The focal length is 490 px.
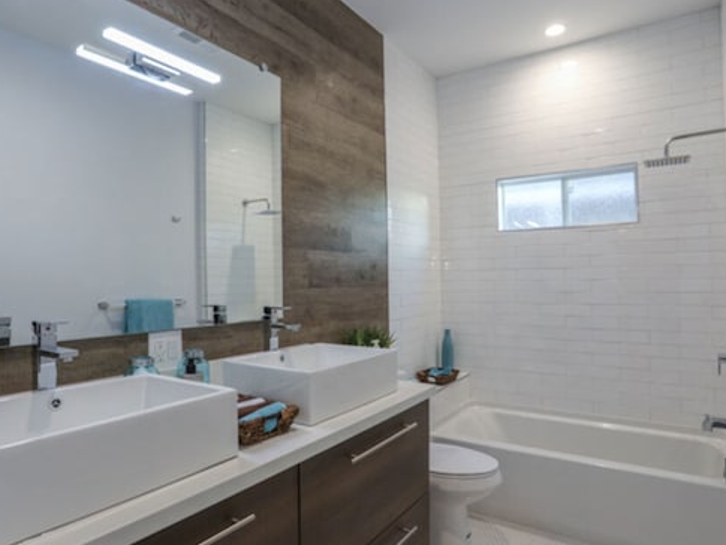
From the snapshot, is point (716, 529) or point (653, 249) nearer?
point (716, 529)

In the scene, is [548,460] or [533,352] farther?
[533,352]

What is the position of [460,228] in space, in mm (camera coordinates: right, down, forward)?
(723, -329, 3721)

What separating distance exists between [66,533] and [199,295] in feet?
3.51

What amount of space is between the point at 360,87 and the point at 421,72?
943mm

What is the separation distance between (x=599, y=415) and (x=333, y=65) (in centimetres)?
271

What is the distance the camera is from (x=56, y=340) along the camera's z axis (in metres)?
1.32

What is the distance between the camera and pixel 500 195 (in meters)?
3.62

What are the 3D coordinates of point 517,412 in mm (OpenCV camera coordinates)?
(1059, 967, 3436)

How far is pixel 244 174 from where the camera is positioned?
2053mm

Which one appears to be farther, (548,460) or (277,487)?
(548,460)

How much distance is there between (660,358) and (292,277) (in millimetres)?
2351

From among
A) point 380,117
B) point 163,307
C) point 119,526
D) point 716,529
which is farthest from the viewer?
point 380,117

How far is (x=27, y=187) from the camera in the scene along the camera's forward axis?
1.34 m

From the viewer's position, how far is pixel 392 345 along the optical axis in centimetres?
299

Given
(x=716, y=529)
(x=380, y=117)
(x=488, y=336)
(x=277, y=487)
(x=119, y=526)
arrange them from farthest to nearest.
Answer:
(x=488, y=336)
(x=380, y=117)
(x=716, y=529)
(x=277, y=487)
(x=119, y=526)

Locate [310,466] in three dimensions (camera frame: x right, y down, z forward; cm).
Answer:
(-15, 53, 133)

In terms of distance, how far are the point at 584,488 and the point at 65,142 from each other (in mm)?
2788

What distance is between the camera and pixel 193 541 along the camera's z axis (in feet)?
3.26

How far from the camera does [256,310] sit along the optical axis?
2072 millimetres

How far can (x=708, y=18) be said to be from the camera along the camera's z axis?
117 inches

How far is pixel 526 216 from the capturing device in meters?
3.53

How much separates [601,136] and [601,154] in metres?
0.12
